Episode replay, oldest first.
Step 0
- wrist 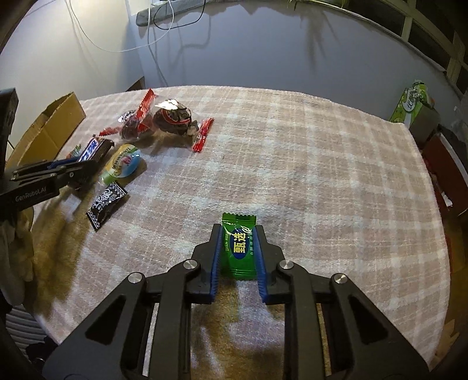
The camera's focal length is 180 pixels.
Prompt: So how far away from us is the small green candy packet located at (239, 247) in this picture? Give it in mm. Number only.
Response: 112

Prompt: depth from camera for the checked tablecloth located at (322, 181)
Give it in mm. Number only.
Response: 153

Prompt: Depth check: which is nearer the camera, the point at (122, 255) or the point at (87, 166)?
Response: point at (122, 255)

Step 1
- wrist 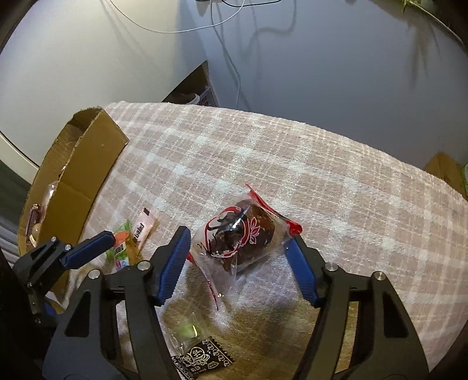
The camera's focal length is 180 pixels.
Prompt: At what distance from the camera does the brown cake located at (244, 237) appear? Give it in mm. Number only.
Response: 95

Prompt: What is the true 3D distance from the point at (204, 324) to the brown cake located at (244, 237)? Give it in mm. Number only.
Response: 80

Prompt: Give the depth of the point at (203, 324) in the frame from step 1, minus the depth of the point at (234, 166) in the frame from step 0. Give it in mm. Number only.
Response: -63

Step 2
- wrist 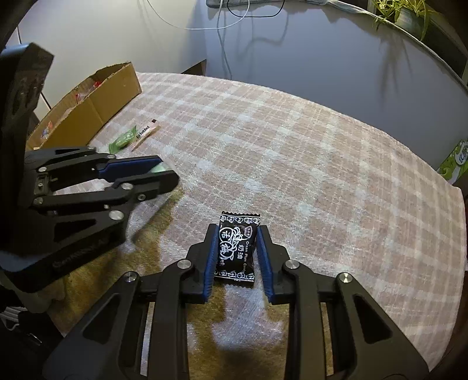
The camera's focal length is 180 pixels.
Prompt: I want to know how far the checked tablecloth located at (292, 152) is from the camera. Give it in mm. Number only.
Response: 168

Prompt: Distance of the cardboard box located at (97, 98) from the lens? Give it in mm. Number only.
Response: 182

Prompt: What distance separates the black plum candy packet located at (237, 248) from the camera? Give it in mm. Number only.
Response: 112

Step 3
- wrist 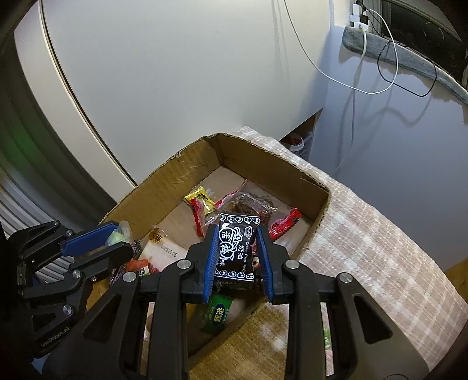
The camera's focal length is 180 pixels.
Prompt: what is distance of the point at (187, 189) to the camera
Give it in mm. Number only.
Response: 238

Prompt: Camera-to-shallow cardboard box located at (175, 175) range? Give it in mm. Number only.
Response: 217

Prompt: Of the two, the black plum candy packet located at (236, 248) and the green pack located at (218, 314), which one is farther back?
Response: green pack

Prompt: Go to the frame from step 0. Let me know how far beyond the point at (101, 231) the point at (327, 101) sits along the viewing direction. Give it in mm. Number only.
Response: 100

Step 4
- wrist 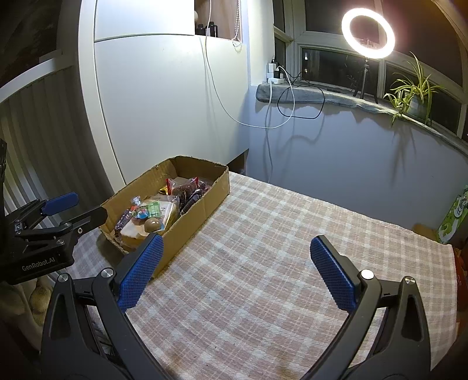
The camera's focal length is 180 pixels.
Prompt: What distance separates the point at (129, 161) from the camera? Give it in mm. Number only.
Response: 387

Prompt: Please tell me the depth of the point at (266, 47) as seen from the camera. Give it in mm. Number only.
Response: 729

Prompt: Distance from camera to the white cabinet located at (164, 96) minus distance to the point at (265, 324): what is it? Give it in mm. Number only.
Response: 238

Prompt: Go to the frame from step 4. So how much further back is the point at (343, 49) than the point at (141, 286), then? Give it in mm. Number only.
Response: 778

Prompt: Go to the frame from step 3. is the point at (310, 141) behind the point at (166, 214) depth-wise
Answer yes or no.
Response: Yes.

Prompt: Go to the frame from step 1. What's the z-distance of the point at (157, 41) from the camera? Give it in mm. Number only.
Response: 355

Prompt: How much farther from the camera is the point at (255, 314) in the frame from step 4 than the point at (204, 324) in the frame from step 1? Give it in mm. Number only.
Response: 85

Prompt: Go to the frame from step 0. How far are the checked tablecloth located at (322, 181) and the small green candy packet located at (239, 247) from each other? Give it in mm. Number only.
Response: 98

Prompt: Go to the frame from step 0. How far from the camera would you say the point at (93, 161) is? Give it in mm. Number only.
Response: 154

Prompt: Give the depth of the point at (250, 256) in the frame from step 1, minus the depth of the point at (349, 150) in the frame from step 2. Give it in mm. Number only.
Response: -70

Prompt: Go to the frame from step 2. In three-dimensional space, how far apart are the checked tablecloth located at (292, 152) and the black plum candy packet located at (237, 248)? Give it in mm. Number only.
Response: 107

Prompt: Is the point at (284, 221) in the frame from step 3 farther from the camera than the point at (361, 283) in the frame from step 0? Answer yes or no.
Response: Yes.

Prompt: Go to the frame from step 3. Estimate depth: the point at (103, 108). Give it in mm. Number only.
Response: 157

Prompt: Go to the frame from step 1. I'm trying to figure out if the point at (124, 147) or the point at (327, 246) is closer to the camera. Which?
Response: point at (327, 246)

